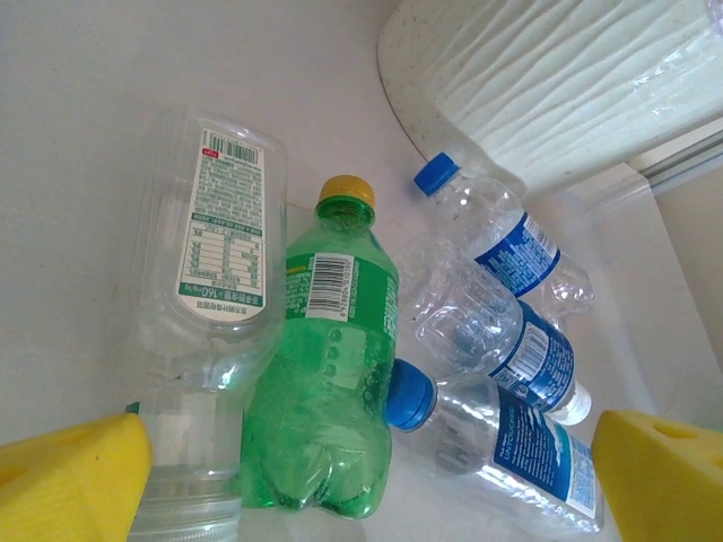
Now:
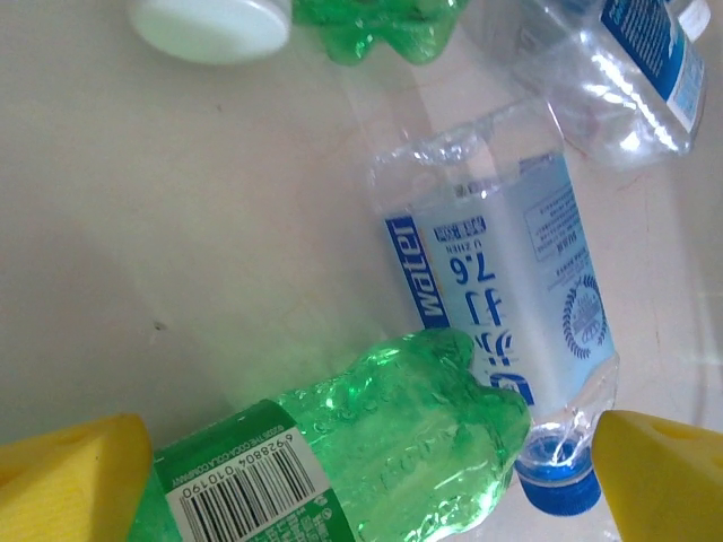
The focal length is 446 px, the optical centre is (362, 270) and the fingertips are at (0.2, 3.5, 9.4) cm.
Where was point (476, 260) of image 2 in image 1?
out of view
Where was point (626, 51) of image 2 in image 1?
[520, 476]
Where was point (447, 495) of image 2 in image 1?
out of view
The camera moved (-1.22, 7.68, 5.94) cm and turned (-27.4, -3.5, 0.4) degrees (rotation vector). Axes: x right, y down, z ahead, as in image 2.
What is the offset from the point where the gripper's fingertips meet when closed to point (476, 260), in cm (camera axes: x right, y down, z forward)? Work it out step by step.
Match in image 1: out of view, so can't triangulate
Depth by eye ≈ 13.8 cm
Right of the camera = (x − centre x) × depth ÷ focal length = (476 − 362) × 13.8 ÷ 446 = 3.5 cm
Down from the camera = (y − centre y) × depth ÷ focal length = (260 − 270) × 13.8 ÷ 446 = -0.3 cm
Offset = (right, down, depth) − fingertips = (3.5, -0.3, 13.8) − (0.2, 3.5, 9.4) = (3.3, -3.8, 4.4) cm
Between the fingers? no
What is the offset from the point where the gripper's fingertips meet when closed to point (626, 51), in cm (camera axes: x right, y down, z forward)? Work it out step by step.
Match in image 1: (520, 476)
Lens distortion: small
Without the rotation = (520, 476) rotated by (27.4, 3.5, -0.4) degrees = (536, 250)
Shift in y = 250 − 51 = 199 px
Pixels from centre = 250 − 270 = -20 px
Depth = (focal length × move down − pixels from centre × move ahead) ÷ shift = (446 × 7.68 − (-20) × 5.94) ÷ 199 = (3425.28 − (-118.8)) ÷ 199 = 3544.08 ÷ 199 = 17.8 cm
Right of the camera ≈ 10.7 cm
Down from the camera ≈ -8.9 cm
Offset = (right, down, depth) − fingertips = (10.7, -8.9, 17.8) − (0.2, 3.5, 9.4) = (10.5, -12.4, 8.4) cm
Between the fingers? no
